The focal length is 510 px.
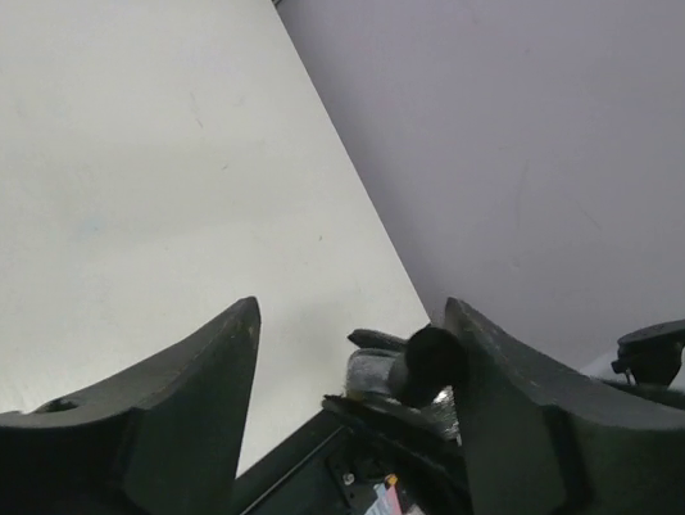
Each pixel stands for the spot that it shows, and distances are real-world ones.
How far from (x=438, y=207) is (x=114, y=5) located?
574mm

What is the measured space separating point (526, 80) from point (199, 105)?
48.4 cm

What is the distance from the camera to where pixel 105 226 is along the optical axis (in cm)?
53.5

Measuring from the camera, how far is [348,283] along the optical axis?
776 millimetres

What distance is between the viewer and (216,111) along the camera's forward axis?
71.0 centimetres

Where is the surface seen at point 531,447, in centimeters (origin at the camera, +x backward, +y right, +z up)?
(-7.3, 2.8, -2.8)

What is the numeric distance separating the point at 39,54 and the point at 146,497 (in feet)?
2.041

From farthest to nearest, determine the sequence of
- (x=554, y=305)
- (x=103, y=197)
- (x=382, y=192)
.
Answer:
(x=382, y=192), (x=554, y=305), (x=103, y=197)

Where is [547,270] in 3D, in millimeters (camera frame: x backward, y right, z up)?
(-806, 332, -21)

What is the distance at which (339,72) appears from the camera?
93.2cm

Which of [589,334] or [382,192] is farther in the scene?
[382,192]

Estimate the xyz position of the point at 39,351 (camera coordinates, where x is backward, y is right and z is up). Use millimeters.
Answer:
(-449, -268, -83)

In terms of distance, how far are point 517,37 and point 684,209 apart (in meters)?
0.344

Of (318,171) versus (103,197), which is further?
(318,171)

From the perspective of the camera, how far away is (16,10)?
0.551 m

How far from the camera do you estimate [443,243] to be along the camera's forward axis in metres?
0.900

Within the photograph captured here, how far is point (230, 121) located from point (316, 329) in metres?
0.320

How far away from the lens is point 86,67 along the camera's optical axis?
0.587 m

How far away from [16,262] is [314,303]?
36.3 centimetres

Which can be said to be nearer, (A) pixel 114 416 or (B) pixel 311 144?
(A) pixel 114 416

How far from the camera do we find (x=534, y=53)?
73.5 centimetres

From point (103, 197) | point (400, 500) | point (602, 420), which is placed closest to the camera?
point (602, 420)

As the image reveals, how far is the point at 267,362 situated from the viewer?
0.617m
